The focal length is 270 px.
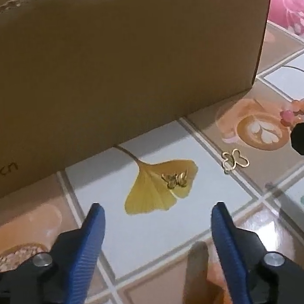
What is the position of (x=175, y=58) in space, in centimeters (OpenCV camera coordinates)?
(1.4, -5.7, 15.7)

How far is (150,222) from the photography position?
14.3 centimetres

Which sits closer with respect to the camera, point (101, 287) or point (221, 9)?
point (101, 287)

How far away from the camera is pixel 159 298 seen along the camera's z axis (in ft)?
0.372

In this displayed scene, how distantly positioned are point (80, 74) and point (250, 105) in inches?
5.54

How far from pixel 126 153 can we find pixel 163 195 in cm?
4.1

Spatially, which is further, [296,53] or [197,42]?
[296,53]

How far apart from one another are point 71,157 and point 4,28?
0.093 metres

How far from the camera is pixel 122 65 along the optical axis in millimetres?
141

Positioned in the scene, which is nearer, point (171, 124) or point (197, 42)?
point (197, 42)

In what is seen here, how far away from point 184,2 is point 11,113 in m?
0.110

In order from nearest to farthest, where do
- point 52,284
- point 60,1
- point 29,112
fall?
point 52,284, point 60,1, point 29,112

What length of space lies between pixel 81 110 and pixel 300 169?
145 mm

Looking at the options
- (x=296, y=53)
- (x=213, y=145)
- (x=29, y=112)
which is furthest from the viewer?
(x=296, y=53)

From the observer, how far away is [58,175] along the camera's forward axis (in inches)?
6.57

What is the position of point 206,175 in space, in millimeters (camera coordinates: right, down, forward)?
(34, 14, 163)

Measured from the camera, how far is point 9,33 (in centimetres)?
9.6

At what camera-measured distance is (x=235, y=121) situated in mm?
195

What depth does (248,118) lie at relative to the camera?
0.197 meters

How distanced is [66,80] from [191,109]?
0.103 m

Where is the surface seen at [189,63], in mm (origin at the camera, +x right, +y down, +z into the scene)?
(25, -58, 166)

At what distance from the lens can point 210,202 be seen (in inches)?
5.87

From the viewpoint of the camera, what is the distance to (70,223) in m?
0.144
